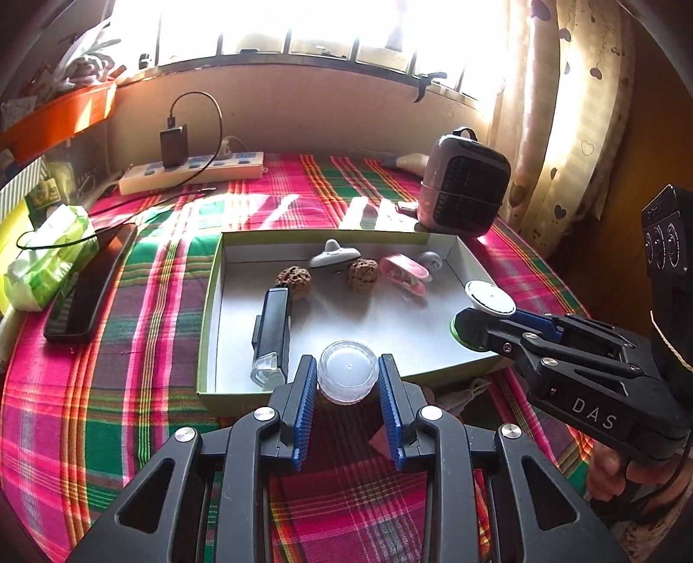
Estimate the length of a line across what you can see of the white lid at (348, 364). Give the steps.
True size ≈ 3.0 cm
Opposite edges: (348, 340), (348, 405)
Size in pixels = 405 − 340 = 65 px
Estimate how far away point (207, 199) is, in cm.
30.8
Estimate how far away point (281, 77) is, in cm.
38.8
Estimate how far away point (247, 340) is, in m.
0.180
